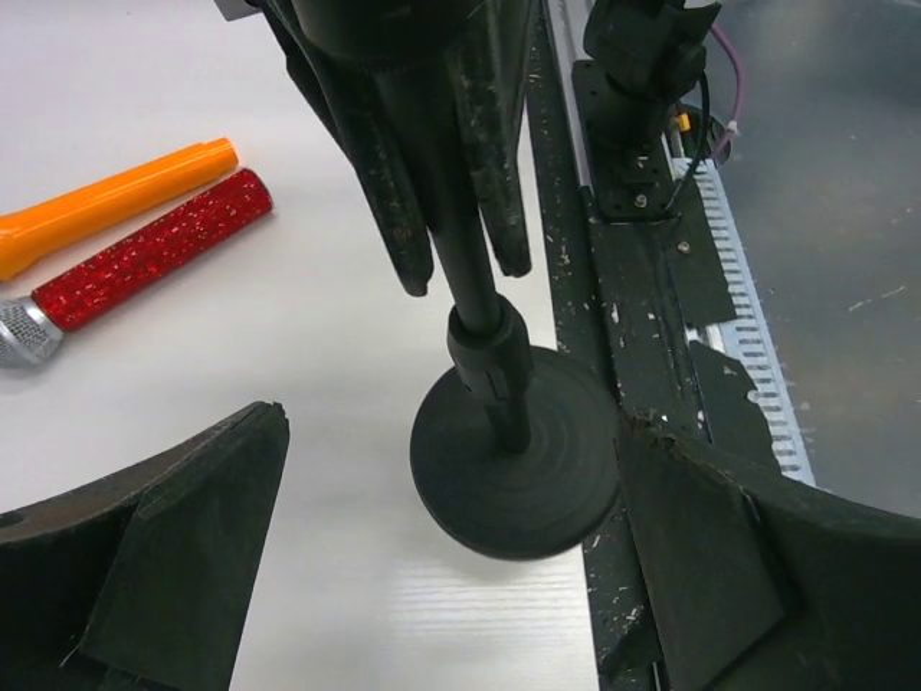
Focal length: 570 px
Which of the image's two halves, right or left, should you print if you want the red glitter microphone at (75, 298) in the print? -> left
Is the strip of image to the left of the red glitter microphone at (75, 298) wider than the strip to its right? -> no
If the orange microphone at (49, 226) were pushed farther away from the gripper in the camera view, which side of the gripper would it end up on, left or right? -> left
